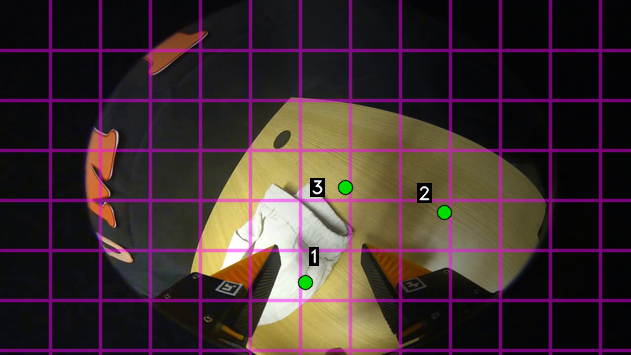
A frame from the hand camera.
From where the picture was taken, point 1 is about 17.9 centimeters away.
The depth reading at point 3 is 22.1 centimeters.
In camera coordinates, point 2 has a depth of 13.3 centimeters.
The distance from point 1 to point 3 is 16.6 centimeters.
